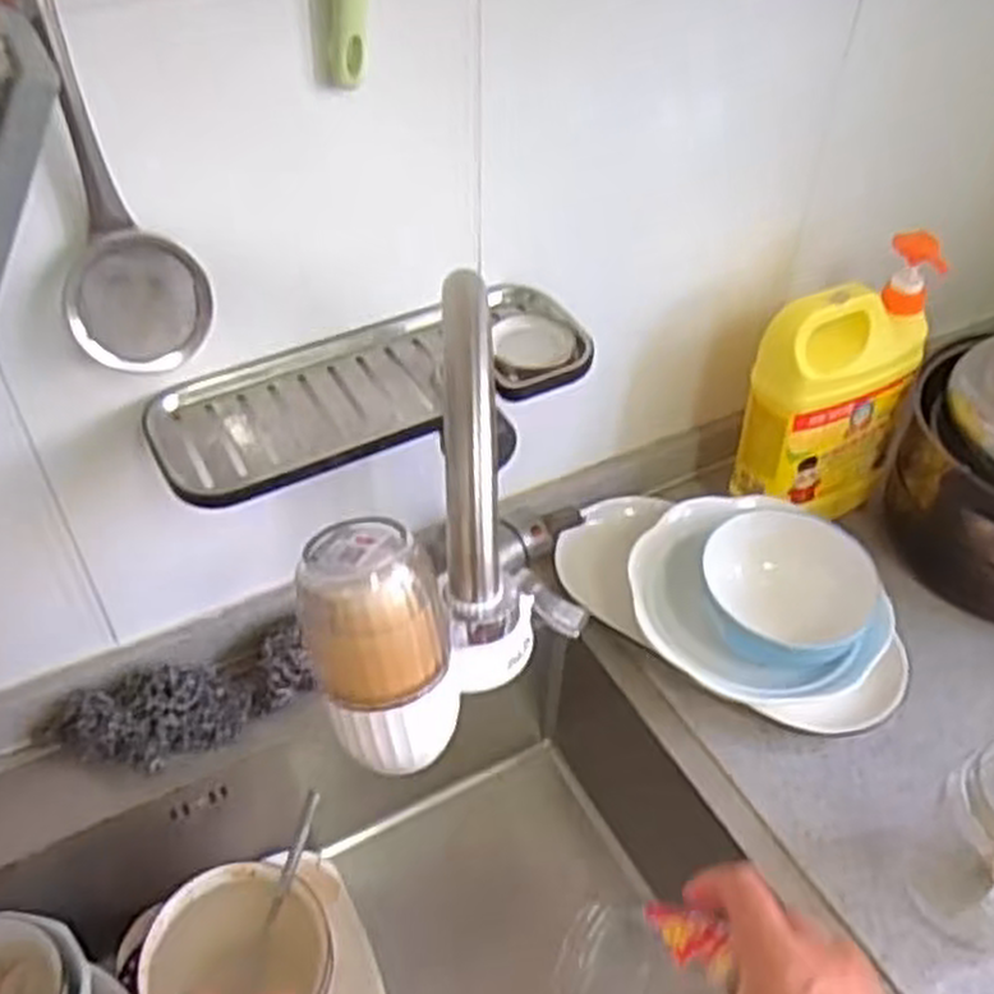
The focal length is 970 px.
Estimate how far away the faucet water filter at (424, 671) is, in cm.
42.5
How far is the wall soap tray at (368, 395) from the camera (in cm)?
60.5
